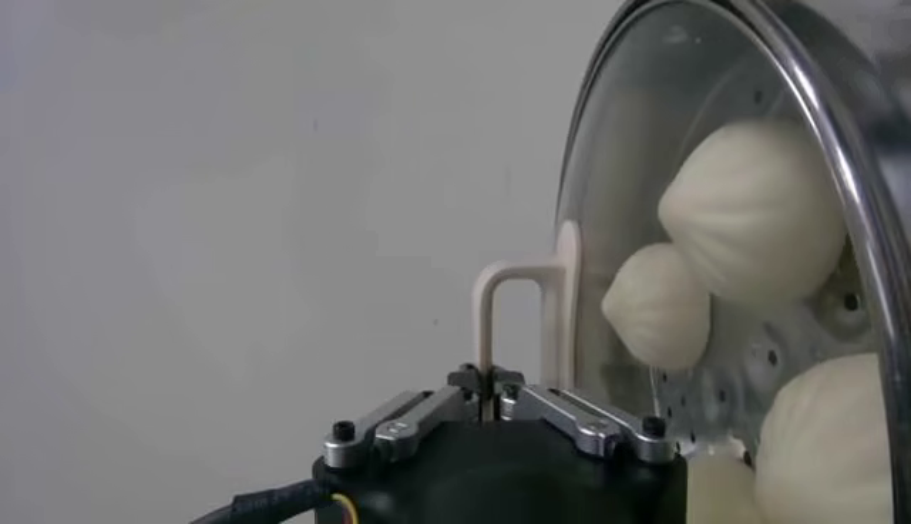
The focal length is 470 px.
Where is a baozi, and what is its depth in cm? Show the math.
Position in the image: (656, 302)
Edge pixels: (625, 264), (697, 359)
Apparent size = √((697 - 625)² + (359 - 264)²) = 119 px
True size ≈ 6.9 cm
Depth = focal length · true size / apparent size = 470 · 6.9 / 119 = 27.3 cm
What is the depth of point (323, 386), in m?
0.566
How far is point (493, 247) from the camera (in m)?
0.536
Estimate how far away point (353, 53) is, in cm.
50.7
